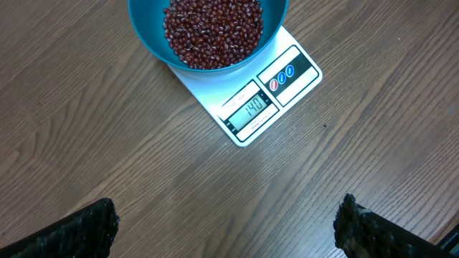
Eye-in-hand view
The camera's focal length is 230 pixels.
The scale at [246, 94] sits on which side of the fingers, left or right?
Answer:
right
The display sits on which side of the fingers, left or right?
Answer:
right
The bean-filled blue bowl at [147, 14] sits on which side of the fingers, left or right?
Answer:
left
In the tool frame, what's the up/down move from the current aim to the bean-filled blue bowl? [millimeters] Positive means up.
Answer:
+74
